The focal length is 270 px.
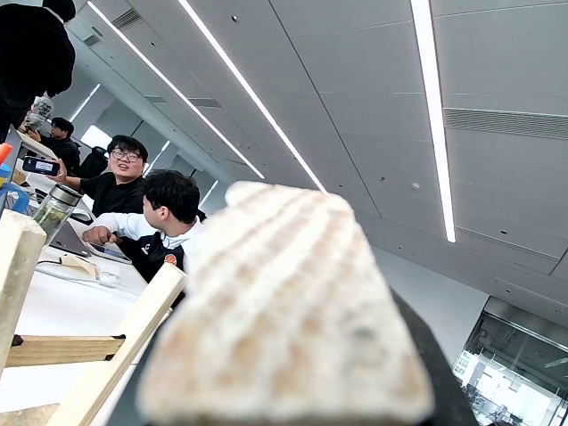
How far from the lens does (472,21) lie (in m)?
1.610

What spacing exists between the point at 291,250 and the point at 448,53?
7.613ft

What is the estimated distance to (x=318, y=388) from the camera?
0.050 m

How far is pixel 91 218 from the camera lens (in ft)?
4.230

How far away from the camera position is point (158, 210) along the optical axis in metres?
1.035

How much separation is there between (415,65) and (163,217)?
6.715ft

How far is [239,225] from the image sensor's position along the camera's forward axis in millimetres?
82

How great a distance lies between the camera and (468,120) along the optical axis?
2142mm

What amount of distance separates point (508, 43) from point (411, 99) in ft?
2.438

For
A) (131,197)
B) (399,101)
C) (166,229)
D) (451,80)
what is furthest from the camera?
(399,101)

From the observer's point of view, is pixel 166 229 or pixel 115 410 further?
pixel 166 229

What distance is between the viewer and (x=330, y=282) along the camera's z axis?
68 mm

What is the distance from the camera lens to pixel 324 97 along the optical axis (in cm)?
284.2

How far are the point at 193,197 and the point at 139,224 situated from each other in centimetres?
37.7

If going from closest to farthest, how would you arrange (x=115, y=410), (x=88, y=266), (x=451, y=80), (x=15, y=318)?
(x=115, y=410) → (x=15, y=318) → (x=88, y=266) → (x=451, y=80)

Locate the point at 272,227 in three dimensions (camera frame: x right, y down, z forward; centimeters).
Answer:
(-0.4, 0.5, 8.3)

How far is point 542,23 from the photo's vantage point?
141.2 centimetres

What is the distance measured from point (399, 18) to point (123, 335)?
7.485 ft

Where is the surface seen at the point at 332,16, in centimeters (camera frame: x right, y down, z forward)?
(35.4, -143.4, 208.7)

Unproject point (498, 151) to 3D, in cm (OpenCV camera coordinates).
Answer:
(174.1, -50.0, 219.8)

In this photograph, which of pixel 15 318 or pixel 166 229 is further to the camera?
pixel 166 229

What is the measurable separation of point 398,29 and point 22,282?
234.5cm

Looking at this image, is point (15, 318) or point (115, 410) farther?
point (15, 318)
